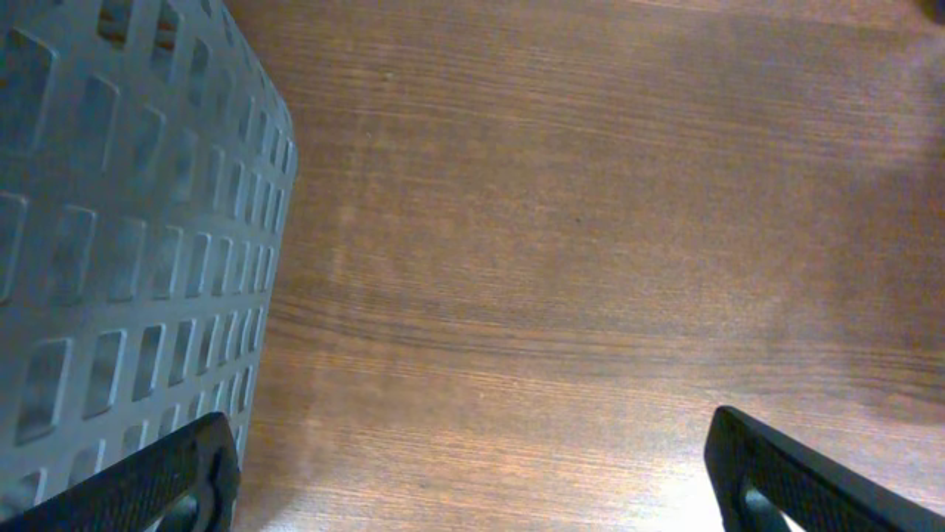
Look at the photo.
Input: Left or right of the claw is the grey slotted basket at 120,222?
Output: left
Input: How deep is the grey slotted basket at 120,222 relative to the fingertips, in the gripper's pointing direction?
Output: 8.6 cm
